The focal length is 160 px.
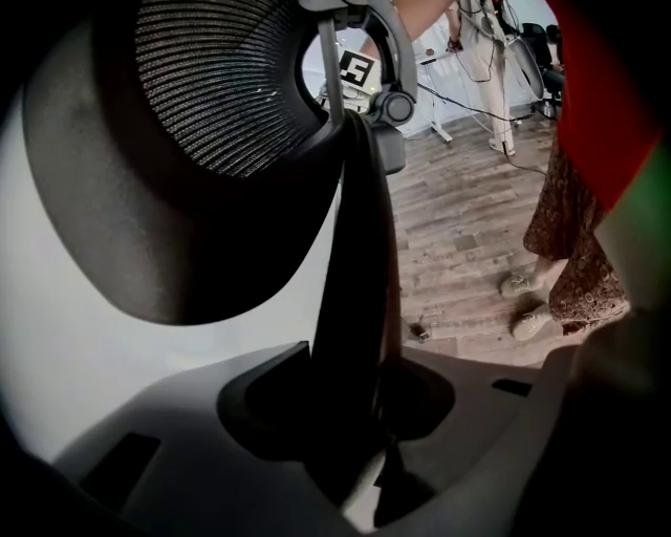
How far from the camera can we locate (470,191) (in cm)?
91.8

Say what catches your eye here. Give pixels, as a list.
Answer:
- mesh (220, 93)

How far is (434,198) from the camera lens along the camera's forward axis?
1.093 metres

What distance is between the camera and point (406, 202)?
1.251 meters

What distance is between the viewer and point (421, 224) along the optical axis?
107.6 cm

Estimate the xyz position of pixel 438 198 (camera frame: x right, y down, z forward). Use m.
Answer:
(0.827, -0.543, 1.069)

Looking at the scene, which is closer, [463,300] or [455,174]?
[463,300]

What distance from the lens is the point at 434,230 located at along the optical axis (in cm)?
99.7

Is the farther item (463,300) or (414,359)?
(463,300)

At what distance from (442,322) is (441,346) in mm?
133

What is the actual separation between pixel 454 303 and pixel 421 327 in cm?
23.0

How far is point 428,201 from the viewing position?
3.670 ft

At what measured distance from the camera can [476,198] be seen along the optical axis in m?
0.869

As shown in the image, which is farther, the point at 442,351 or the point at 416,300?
the point at 416,300

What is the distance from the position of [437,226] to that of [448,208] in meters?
0.181

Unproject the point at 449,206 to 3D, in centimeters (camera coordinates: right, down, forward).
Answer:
(85.6, -45.5, 98.9)

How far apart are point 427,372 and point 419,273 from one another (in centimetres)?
102.5

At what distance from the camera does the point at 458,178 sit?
1.014 meters
